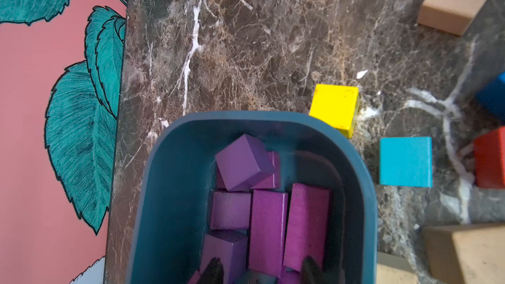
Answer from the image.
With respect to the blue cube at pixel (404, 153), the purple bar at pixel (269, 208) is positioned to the left in the frame.
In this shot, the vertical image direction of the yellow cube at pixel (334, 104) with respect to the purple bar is up.
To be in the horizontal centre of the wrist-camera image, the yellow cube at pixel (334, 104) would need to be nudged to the left.
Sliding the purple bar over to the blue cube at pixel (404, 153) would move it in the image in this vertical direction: up.
